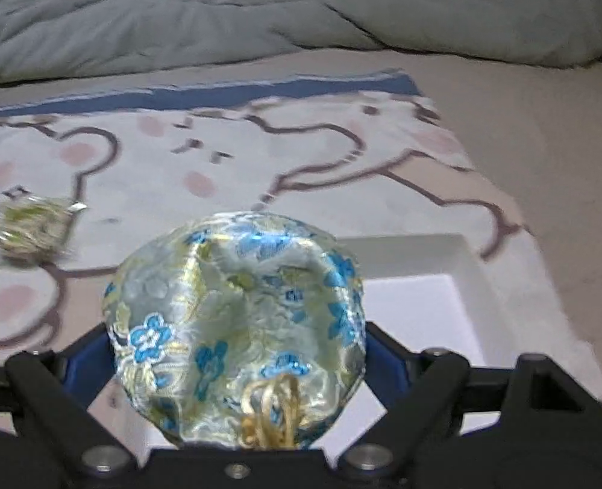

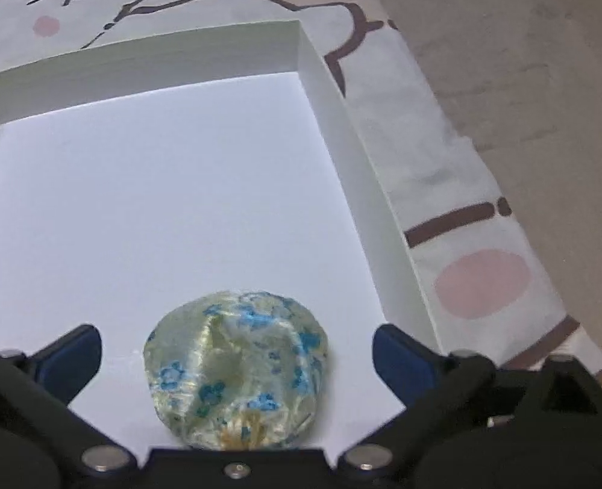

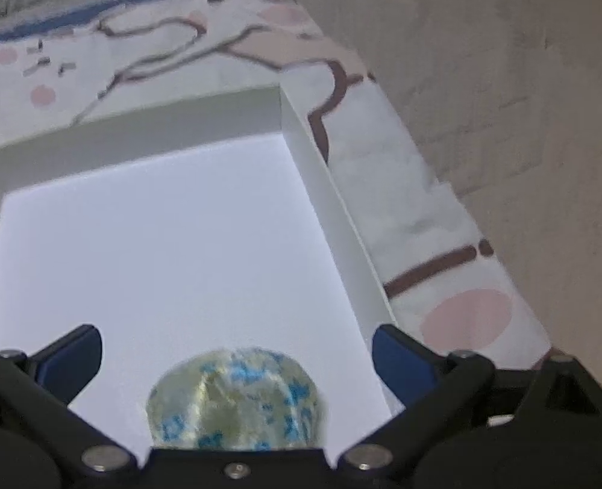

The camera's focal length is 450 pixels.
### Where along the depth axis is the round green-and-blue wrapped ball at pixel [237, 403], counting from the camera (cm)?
approximately 21.0 centimetres

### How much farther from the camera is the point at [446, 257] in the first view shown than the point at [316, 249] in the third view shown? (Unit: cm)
7.6 centimetres

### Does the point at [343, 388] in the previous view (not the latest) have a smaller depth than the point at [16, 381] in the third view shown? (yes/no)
no

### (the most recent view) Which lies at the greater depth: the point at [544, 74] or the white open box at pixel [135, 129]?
the point at [544, 74]

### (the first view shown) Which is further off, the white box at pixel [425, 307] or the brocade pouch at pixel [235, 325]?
the white box

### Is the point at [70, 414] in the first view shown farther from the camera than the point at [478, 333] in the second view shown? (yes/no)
no

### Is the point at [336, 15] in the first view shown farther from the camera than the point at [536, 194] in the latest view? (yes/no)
yes

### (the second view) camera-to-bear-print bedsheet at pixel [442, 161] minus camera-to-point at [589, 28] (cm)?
approximately -19.8 centimetres

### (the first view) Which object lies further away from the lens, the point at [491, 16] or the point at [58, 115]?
the point at [491, 16]

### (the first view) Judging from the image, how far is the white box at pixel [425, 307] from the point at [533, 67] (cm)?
approximately 72.5 centimetres

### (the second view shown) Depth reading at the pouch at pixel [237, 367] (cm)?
approximately 19.5 centimetres

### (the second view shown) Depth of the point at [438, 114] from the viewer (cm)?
approximately 33.2 centimetres

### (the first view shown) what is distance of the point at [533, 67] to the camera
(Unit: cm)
approximately 81.1 centimetres

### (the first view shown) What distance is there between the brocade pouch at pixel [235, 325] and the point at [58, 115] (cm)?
approximately 56.4 centimetres

